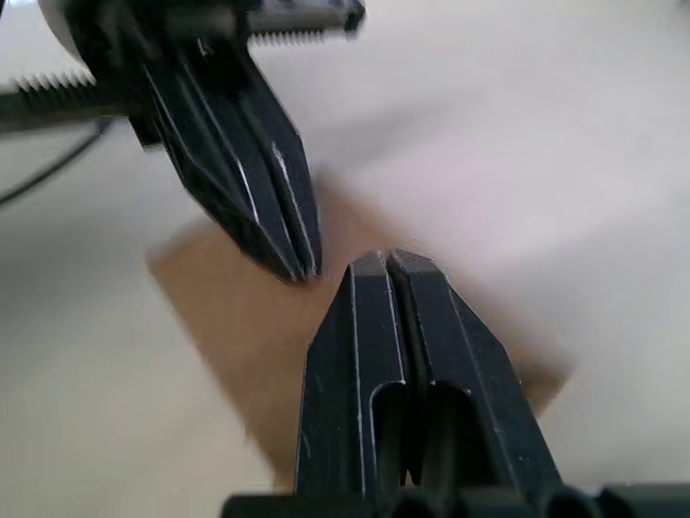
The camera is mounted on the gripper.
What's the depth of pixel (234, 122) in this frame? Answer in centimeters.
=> 11.0
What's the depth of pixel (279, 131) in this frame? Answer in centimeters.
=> 11.4
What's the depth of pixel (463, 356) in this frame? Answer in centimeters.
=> 6.3
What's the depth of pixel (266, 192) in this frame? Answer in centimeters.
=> 10.4
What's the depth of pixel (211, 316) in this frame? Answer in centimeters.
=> 12.1
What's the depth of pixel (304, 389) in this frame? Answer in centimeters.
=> 6.1
